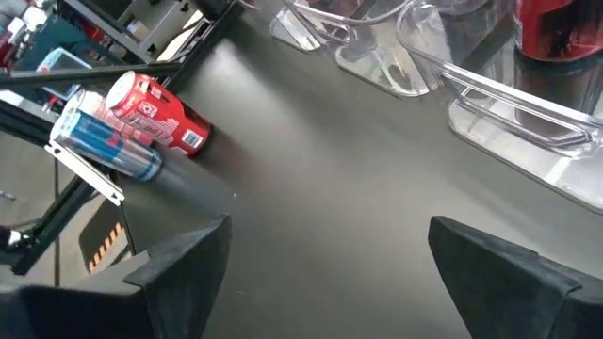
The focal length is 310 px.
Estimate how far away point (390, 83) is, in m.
0.31
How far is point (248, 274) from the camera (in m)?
0.31
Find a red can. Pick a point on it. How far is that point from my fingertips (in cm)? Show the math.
Where the fingertips would meet: pixel (330, 223), depth ≈ 10.9 cm
Red can: pixel (143, 104), depth ≈ 36.5 cm
Forward = object depth − fingertip depth = 36.5 − 10.9 = 25.6 cm
Right of the fingertips ≈ -20.1 cm
Down from the fingertips ≈ -10.1 cm
Distance = √(forward² + right² + down²) = √(25.6² + (-20.1)² + (-10.1)²) = 34.1 cm
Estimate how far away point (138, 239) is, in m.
0.44
